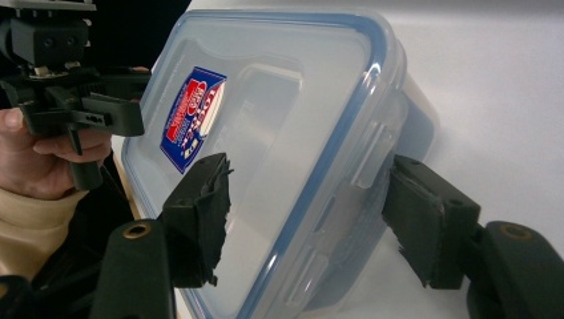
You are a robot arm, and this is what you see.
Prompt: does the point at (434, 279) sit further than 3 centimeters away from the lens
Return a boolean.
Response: True

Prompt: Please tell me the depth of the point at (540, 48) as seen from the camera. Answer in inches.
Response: 4.9 inches

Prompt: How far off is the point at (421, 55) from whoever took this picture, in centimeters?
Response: 16.0 centimeters

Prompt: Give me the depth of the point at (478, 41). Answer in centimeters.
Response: 14.2 centimeters

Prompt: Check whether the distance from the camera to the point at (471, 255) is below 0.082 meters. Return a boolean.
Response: True

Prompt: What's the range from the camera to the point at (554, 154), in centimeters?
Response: 11.0 centimeters

